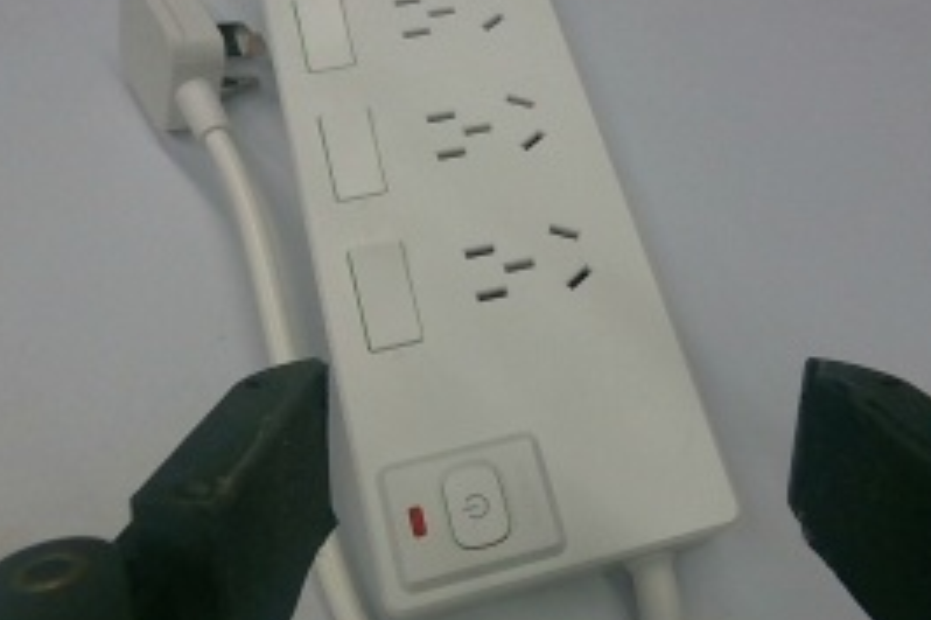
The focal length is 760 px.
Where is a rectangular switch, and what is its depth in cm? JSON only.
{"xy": [376, 260], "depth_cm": 19.6}
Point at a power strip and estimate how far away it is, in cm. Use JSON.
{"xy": [537, 460], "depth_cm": 17.9}
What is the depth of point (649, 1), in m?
0.27
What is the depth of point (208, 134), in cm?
21.3
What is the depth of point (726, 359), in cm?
21.8
